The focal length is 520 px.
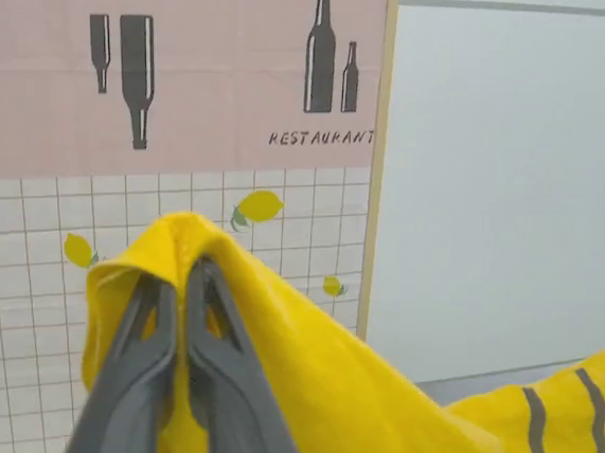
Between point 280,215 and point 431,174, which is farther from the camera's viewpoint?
point 431,174

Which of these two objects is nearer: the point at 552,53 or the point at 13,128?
the point at 13,128

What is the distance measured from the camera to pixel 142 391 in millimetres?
71

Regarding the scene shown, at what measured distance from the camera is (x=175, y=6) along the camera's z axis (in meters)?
0.694

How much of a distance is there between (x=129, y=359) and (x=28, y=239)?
0.689 m

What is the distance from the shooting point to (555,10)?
3.872 feet

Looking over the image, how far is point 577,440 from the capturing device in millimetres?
207

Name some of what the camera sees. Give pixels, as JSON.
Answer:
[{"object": "garment", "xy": [332, 405]}]

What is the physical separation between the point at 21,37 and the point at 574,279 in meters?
1.292

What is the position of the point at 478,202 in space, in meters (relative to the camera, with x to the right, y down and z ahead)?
(0.351, -0.049, 1.206)

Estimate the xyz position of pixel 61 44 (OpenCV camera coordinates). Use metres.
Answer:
(-0.312, -0.244, 0.635)

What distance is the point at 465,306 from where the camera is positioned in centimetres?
126.5

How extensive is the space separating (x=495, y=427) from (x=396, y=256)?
3.170 ft

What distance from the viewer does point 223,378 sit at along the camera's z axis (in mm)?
77

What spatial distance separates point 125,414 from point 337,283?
84.0 centimetres

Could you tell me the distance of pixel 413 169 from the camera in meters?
1.120

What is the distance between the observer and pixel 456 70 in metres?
1.106

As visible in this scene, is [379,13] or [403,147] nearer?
[379,13]
